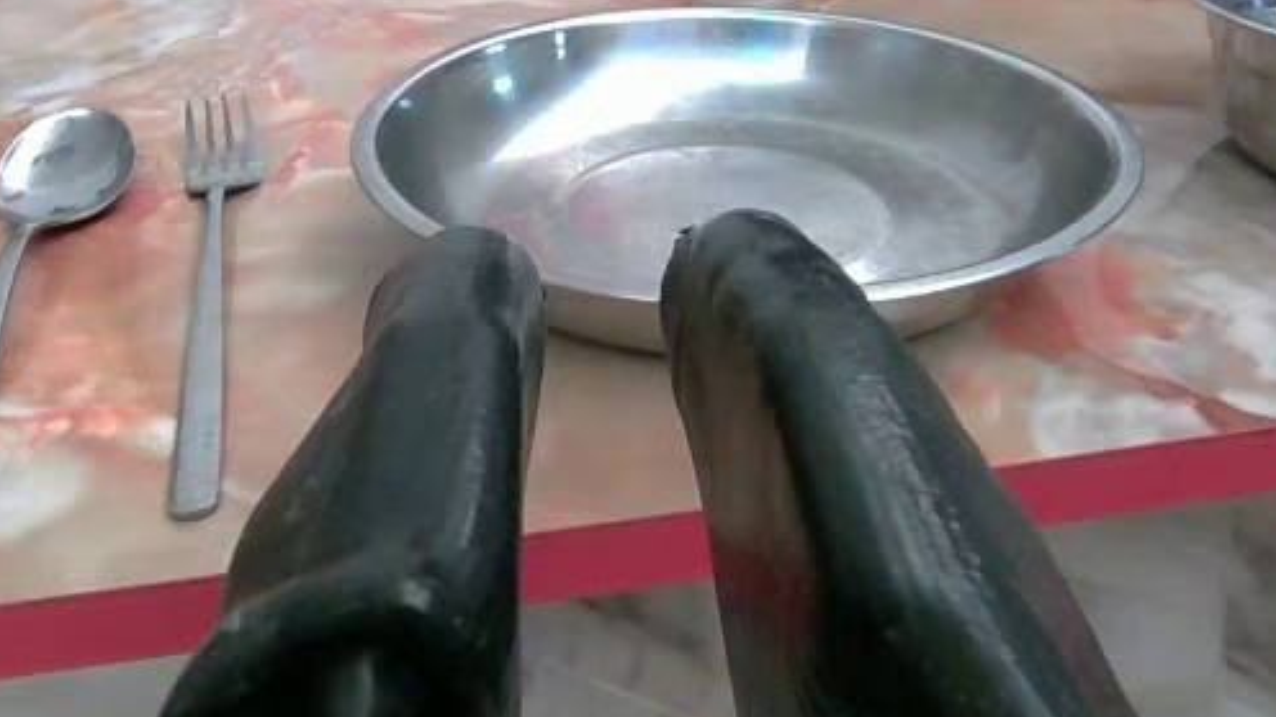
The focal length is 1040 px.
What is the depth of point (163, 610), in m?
0.181
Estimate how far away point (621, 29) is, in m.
0.329
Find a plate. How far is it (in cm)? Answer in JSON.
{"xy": [747, 152], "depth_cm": 30.2}
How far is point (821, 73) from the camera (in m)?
0.324
